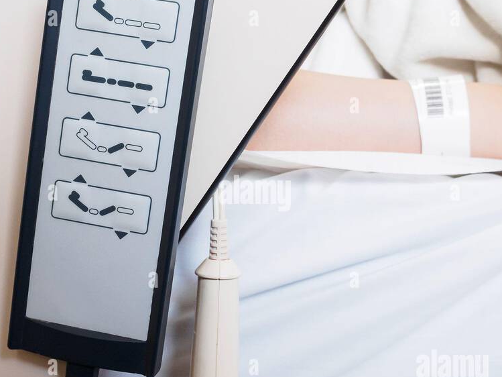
Measured from the camera, the handheld bed control at (109, 153) is 33.7cm away.
Measured from the camera, the hospital wristband is 46.0cm away.
Measured from the camera, point (379, 108) is 46.6cm away.
Measured from the camera, point (387, 347) is 39.4cm away.
Measured from the camera, point (137, 188) is 33.7cm away.
